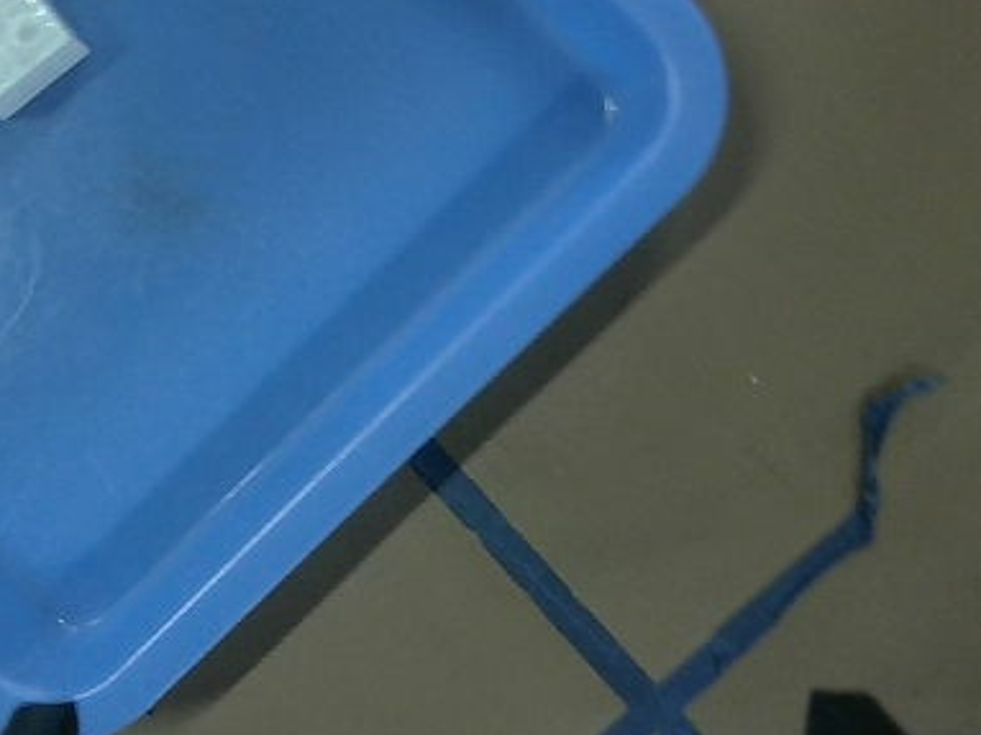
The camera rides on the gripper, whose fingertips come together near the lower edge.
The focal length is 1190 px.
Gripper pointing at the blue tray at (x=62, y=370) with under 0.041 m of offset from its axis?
No.
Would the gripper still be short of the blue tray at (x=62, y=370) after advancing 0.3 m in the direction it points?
No.
